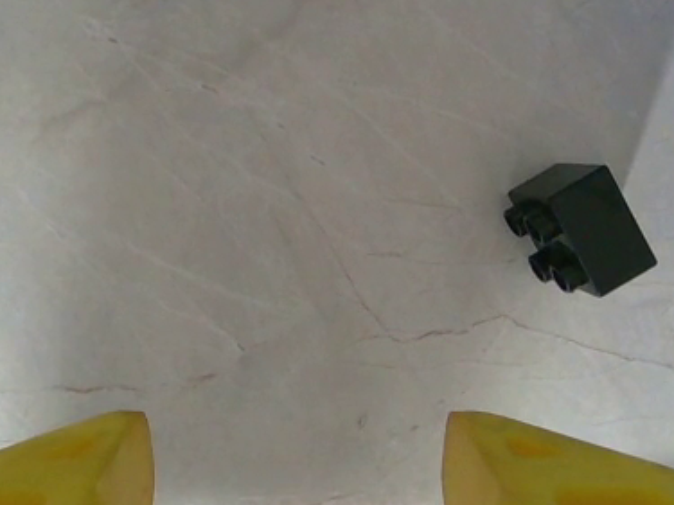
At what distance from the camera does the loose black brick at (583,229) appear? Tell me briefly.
The loose black brick at (583,229) lies at roughly 19.5cm from the camera.
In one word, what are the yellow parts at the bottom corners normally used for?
Gripping
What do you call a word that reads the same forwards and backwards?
A palindrome
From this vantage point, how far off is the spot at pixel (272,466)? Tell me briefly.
The range from the camera to the spot at pixel (272,466) is 22.7cm.
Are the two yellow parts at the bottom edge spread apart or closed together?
They are spread apart with an open gap between them.
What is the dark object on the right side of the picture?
It is a toy building brick with round studs.
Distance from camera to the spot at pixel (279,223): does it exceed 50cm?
Nope
